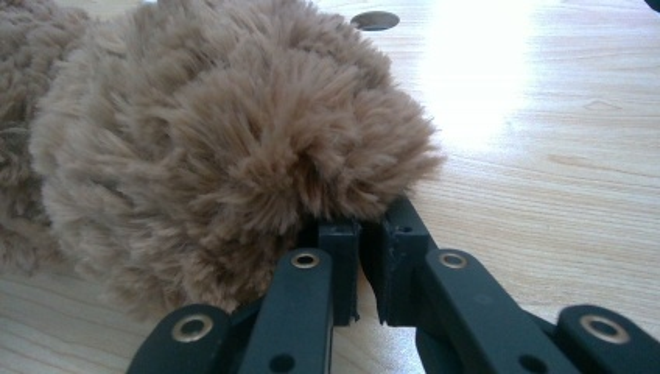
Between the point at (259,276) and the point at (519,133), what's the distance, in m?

0.197

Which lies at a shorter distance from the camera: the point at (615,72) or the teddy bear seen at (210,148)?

teddy bear seen at (210,148)

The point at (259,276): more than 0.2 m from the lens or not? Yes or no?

no

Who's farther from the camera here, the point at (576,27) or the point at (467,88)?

point at (576,27)

